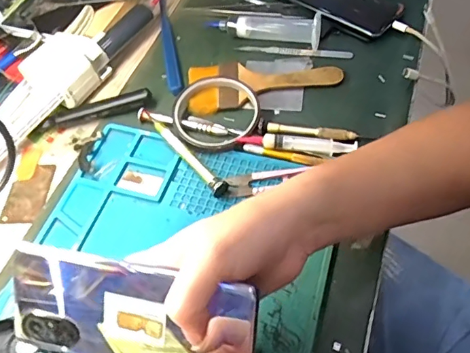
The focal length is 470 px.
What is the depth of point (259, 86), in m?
0.499
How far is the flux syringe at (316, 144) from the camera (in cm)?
44.7
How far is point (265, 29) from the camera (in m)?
0.531
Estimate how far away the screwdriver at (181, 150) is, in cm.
44.7
